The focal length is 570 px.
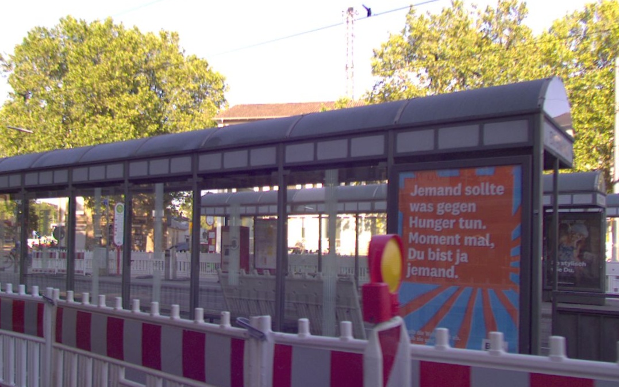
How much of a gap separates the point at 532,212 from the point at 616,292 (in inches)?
34.6

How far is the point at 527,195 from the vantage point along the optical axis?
5.08 metres

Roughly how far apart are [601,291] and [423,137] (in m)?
2.04

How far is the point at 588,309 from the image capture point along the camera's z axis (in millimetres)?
4817

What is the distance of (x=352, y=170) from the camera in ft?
25.9

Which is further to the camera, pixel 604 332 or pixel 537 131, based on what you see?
pixel 537 131

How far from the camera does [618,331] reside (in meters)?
4.71

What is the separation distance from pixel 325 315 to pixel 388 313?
117 cm

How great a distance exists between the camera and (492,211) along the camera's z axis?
5.27 meters

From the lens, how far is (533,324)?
16.3ft

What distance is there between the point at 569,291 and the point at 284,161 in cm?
319

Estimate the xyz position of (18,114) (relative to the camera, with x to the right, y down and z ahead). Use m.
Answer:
(-26.44, -6.94, 50.68)

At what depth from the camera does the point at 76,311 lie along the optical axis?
8.82m

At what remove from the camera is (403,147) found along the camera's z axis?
5.80 meters

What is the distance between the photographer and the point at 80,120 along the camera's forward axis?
49.8 metres

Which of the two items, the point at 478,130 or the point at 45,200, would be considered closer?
the point at 478,130

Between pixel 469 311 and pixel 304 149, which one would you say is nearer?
pixel 469 311

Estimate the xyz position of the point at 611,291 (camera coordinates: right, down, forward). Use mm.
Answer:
(2393, 770, 4723)

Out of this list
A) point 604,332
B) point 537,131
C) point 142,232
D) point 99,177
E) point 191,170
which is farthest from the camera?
point 142,232

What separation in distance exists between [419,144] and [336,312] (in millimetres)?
1927

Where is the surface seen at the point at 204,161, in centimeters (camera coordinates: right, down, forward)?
(-134, -39, 727)

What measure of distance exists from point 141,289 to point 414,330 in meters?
11.6

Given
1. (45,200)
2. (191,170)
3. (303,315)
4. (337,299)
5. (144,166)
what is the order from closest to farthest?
(337,299)
(303,315)
(191,170)
(144,166)
(45,200)
